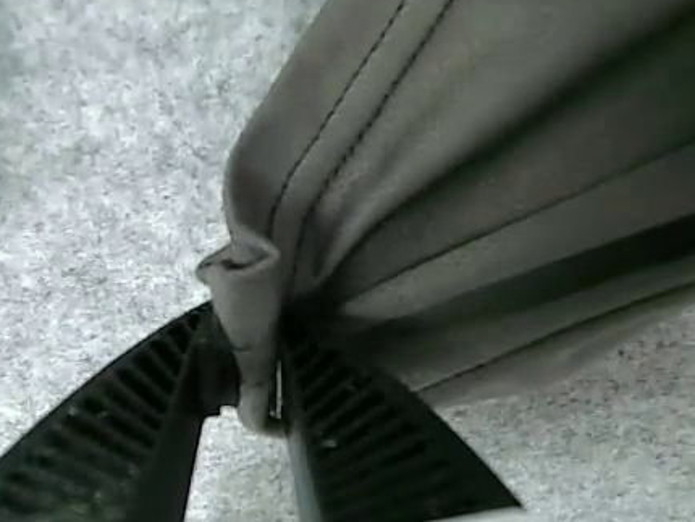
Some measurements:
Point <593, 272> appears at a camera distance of 0.157 metres.
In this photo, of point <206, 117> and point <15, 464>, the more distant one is point <206, 117>.
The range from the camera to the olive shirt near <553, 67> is 0.130 metres.
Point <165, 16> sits 0.131 metres from the camera.
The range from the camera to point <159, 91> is 0.139 metres.
